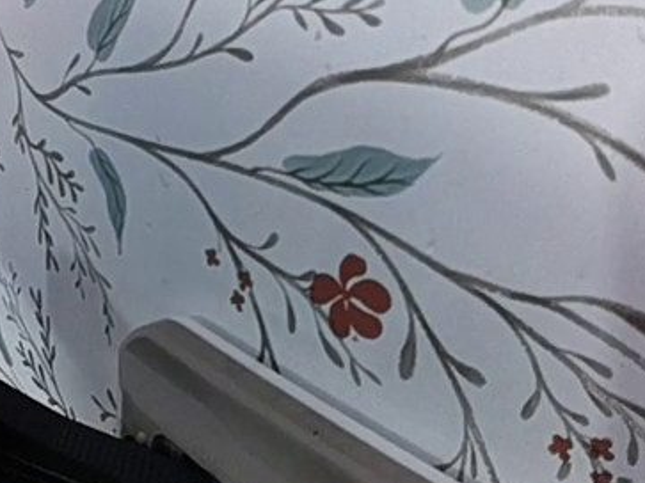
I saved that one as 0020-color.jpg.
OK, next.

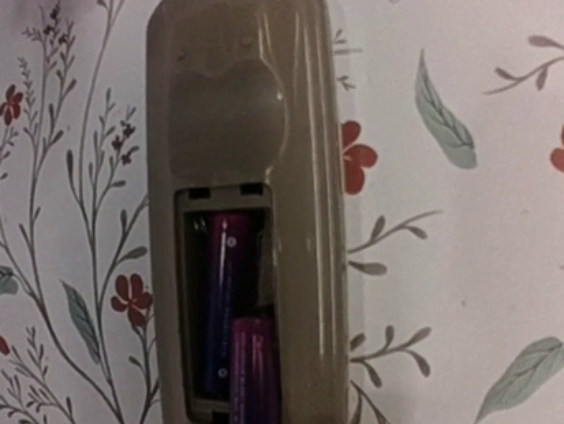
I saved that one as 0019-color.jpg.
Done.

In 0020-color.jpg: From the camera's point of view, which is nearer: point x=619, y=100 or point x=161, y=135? point x=619, y=100
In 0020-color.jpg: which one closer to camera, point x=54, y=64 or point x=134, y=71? point x=134, y=71
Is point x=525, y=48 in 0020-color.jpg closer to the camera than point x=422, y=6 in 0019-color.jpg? yes
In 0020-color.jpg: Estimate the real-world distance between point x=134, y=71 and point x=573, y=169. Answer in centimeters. 9.7 centimeters
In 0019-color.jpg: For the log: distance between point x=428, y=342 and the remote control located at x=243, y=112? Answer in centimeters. 7.1 centimeters
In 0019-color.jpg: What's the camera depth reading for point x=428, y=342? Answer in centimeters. 11.0 centimeters
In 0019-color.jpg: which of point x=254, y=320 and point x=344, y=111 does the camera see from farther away point x=344, y=111
